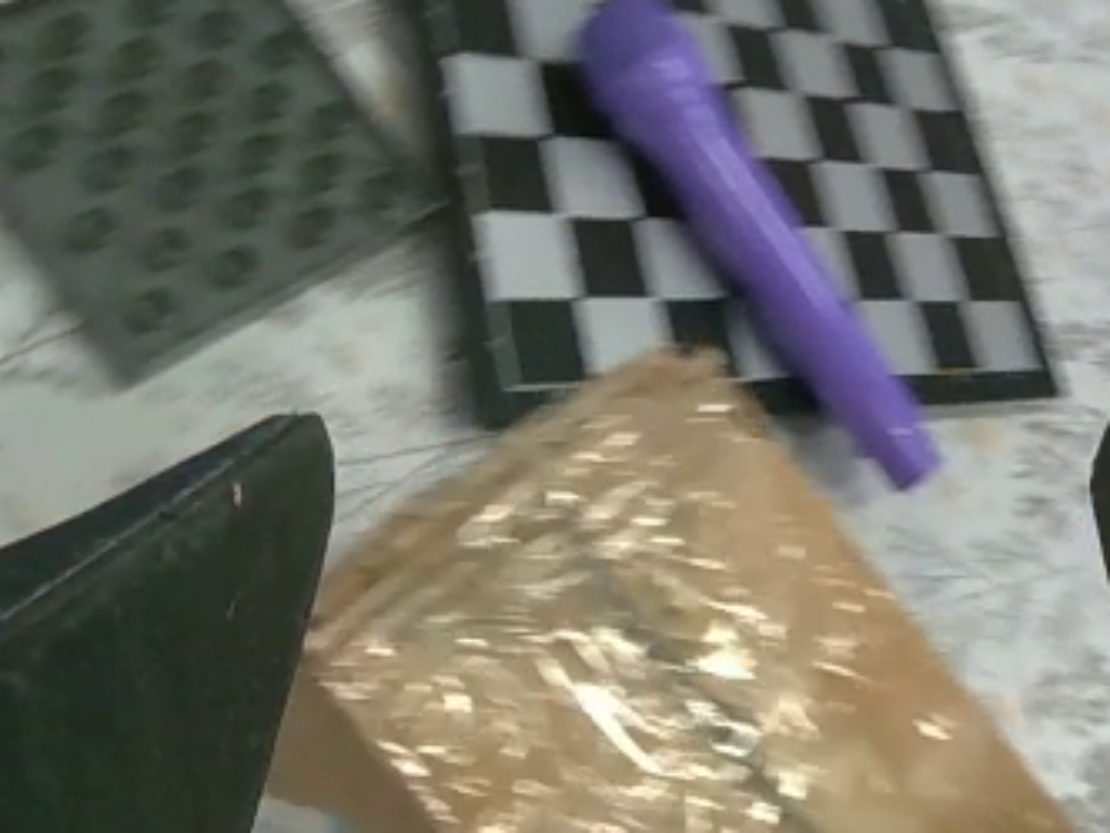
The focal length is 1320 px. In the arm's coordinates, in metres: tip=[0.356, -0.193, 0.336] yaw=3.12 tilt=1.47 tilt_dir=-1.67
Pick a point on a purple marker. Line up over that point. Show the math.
Purple marker: pixel (643, 65)
Where the gripper would land: (390, 658)
Error right in the picture ≈ 0.117 m
Error up in the picture ≈ 0.291 m
Picture right, in the arm's axes = (cos(yaw), sin(yaw)) = (cos(3.12), sin(3.12)) = (-1.000, 0.022)
Picture up, in the arm's axes = (-sin(yaw), cos(yaw)) = (-0.022, -1.000)
Move = error right · picture right + error up · picture up = 0.117 · (-1.000, 0.022) + 0.291 · (-0.022, -1.000) = (-0.123, -0.288) m
Goal = tip + move = (0.356, -0.193) + (-0.123, -0.288) = (0.233, -0.481) m
Distance to move = √((-0.123)² + (-0.288)²) = 0.313 m
Lined up to begin with (within 0.02 m)? 0.313 ≥ 0.02, so no
